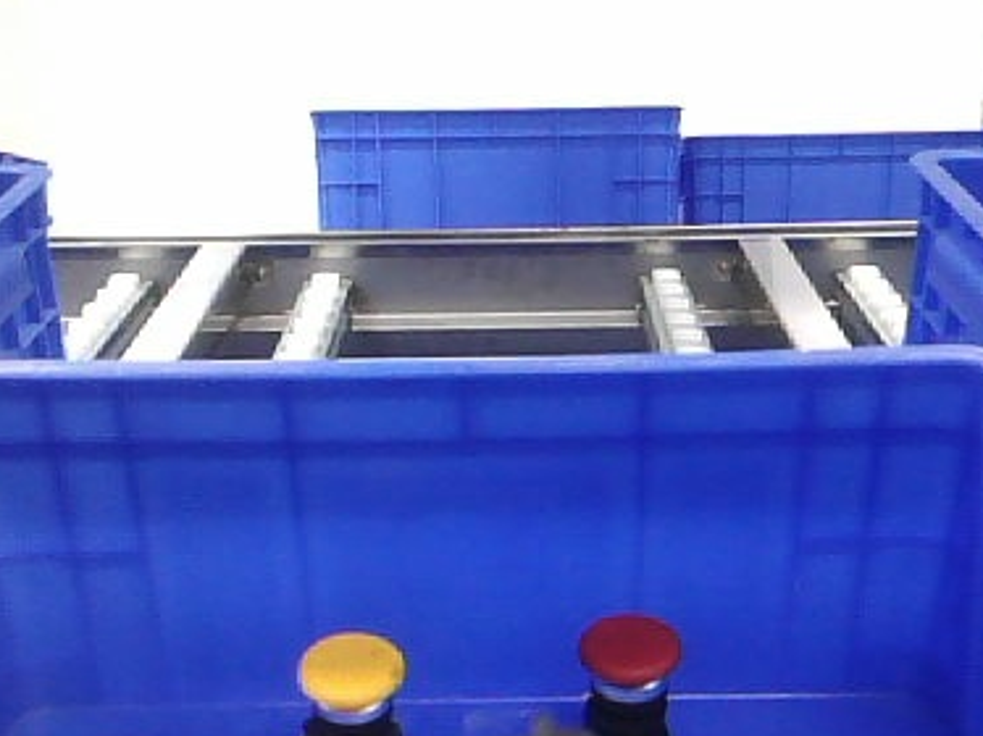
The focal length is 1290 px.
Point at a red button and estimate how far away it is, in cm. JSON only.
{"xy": [632, 650], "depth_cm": 47.4}
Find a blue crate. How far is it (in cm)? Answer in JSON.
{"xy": [398, 169], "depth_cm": 151.3}
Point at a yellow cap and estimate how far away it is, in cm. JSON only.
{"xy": [350, 671], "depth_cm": 46.4}
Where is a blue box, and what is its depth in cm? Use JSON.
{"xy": [737, 177], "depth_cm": 184.6}
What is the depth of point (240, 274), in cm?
114.0
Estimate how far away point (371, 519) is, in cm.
52.4
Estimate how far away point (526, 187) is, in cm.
152.0
